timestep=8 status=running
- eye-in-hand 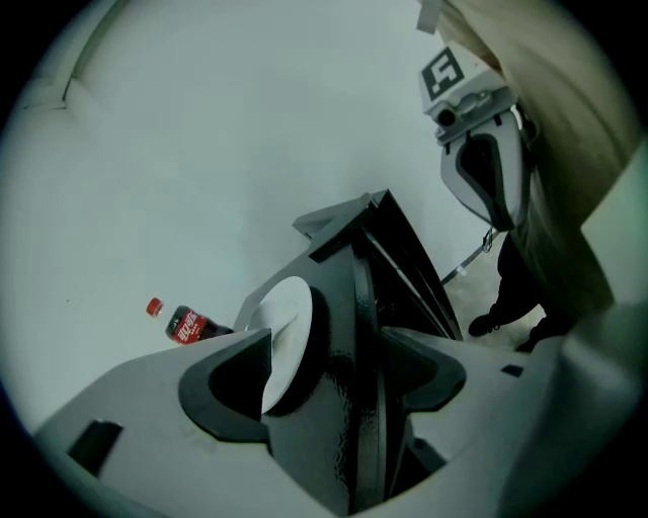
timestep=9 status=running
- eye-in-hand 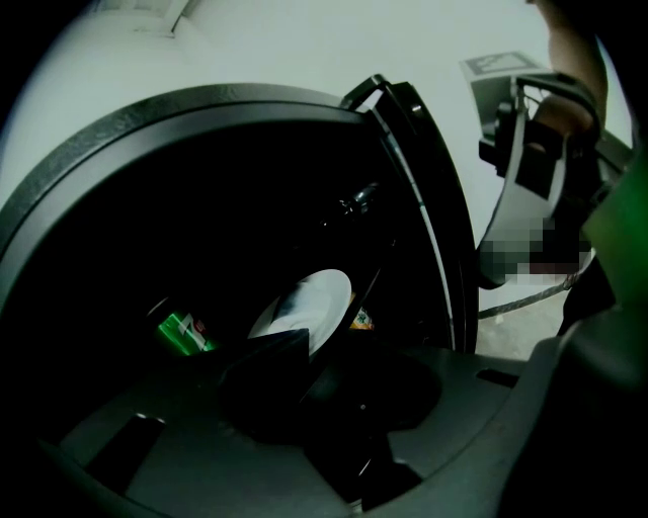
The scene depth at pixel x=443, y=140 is 0.13 m.
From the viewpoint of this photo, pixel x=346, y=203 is 0.17 m away.
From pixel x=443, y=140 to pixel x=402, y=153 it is 0.05 m.
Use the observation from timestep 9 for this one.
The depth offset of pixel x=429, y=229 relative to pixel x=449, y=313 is -0.06 m.
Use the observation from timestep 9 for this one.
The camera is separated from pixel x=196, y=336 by 0.12 m.
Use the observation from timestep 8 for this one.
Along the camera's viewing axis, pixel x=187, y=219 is 0.44 m out.
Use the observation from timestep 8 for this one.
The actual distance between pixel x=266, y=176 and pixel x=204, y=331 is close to 0.46 m.
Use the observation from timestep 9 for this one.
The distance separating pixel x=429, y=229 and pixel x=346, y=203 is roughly 0.14 m.
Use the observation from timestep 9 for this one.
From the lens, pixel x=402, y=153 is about 0.16 m away.
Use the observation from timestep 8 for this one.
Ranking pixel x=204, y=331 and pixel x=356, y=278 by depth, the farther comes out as pixel x=204, y=331.
